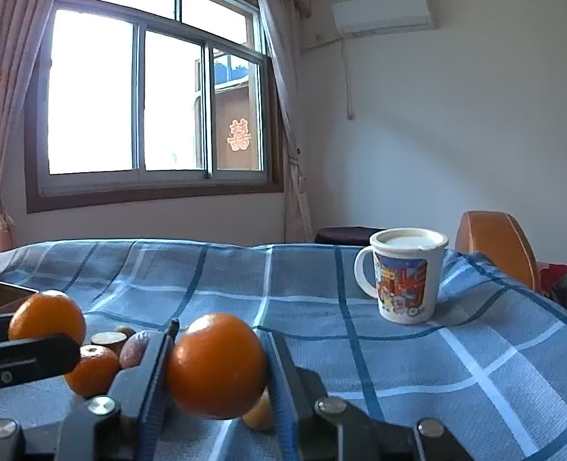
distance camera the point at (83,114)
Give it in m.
1.33 m
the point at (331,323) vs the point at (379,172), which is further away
The point at (379,172)
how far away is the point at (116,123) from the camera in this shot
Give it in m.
1.51 m
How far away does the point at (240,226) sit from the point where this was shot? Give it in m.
2.25 m
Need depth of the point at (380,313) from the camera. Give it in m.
0.41 m
